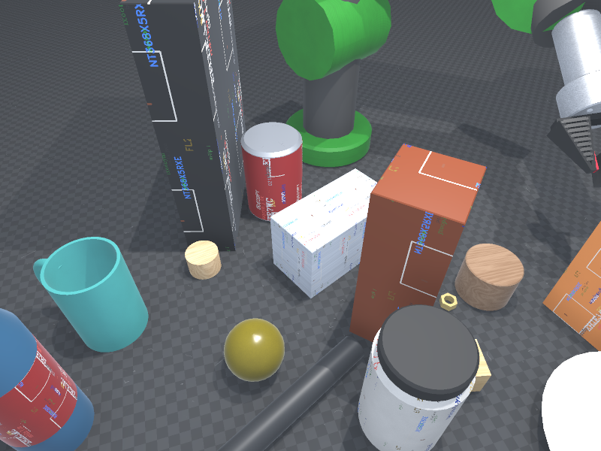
Looking through the camera, the point at (331, 3) is about 0.487 m away.
The depth of the nut near (449, 298) exceeds that of the box near (411, 233) by 0.153 m.
The point at (13, 428) lies at roughly 0.294 m from the camera.
Measured from the camera, the cylinder near (203, 259) is 0.469 m away.
From the lens, the point at (170, 10) is about 0.317 m away.
From where the picture was taken, the point at (377, 56) is about 0.923 m away.
